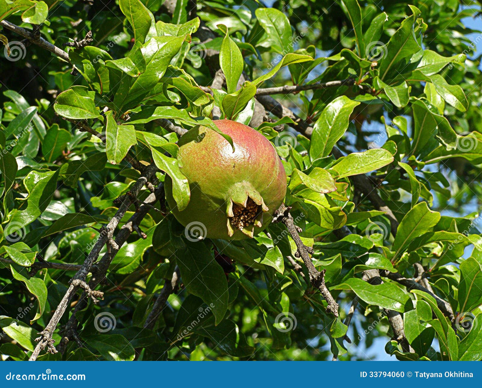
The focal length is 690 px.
How much does the green leaf at pixel (177, 117) measure along its longest side?
7.0 cm.
how long is the thin twig at pixel (88, 265)
14.8 cm.
In this picture, how far from the camera is the pomegranate fruit?
44.6 cm.
How wide is the pomegranate fruit, so I know how far to open the claw?
7.9 cm.
